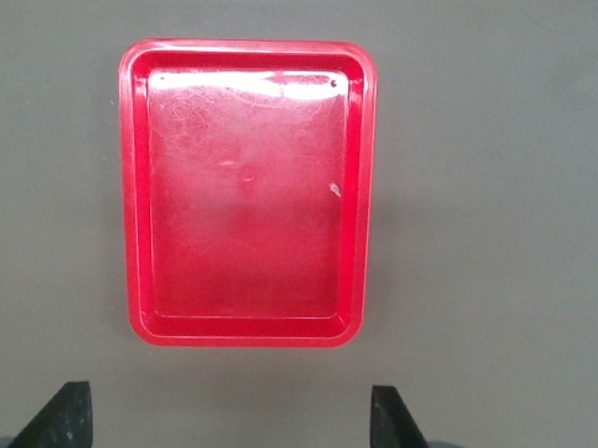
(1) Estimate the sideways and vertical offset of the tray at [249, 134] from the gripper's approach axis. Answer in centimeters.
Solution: It's 0.6 centimeters to the left and 11.5 centimeters up.
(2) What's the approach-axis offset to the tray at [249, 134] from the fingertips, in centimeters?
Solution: 37.6 centimeters ahead.
